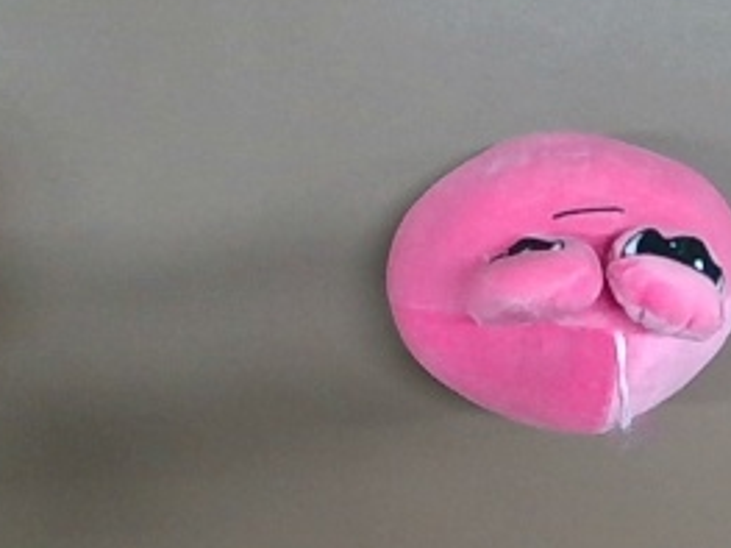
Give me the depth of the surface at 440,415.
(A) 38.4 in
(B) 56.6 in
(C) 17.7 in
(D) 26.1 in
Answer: (D)
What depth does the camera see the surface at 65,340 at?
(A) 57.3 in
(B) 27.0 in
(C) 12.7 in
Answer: (B)
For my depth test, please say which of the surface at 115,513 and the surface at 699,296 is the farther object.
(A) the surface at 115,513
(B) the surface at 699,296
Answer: (A)
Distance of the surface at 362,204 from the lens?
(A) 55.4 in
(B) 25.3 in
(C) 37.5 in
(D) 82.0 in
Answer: (B)
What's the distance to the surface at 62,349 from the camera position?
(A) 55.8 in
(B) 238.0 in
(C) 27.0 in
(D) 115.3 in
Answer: (C)
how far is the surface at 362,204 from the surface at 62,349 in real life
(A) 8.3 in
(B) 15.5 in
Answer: (A)
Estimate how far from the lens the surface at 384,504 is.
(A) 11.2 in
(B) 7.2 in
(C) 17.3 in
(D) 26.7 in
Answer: (D)
